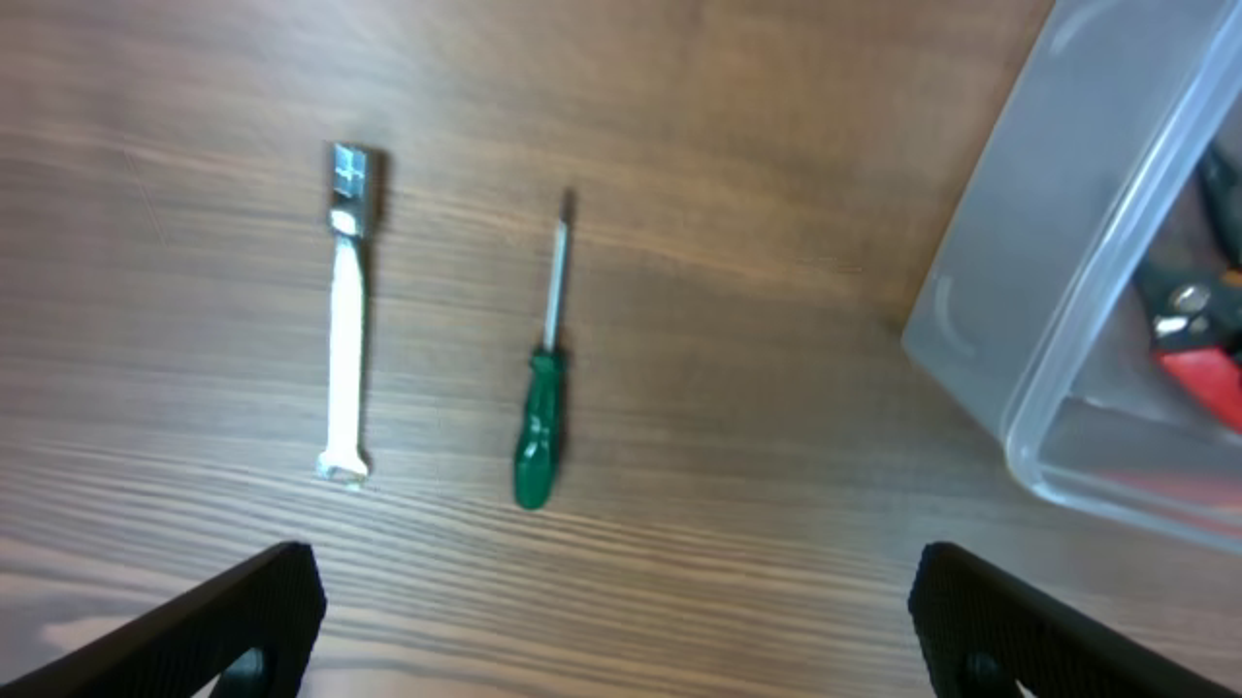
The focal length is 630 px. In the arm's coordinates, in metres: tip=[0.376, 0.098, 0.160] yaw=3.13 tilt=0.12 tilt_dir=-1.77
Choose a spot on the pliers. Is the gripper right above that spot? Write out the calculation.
Pliers: pixel (1192, 297)
Where the gripper would land: (610, 295)
Gap right in the image ≈ 0.239 m
Gap up in the image ≈ 0.003 m
Image right, in the arm's axes = (cos(yaw), sin(yaw)) = (cos(3.13), sin(3.13)) = (-1.000, 0.012)
Image up, in the arm's axes = (-sin(yaw), cos(yaw)) = (-0.012, -1.000)
Move = gap right × image right + gap up × image up = 0.239 × (-1.000, 0.012) + 0.003 × (-0.012, -1.000) = (-0.239, 0.000) m
New position = tip + move = (0.376, 0.098) + (-0.239, 0.000) = (0.137, 0.098) m
Length of the move = √((-0.239)² + 0.000²) = 0.239 m
Lined up (within 0.02 m)? 0.239 ≥ 0.02, so no
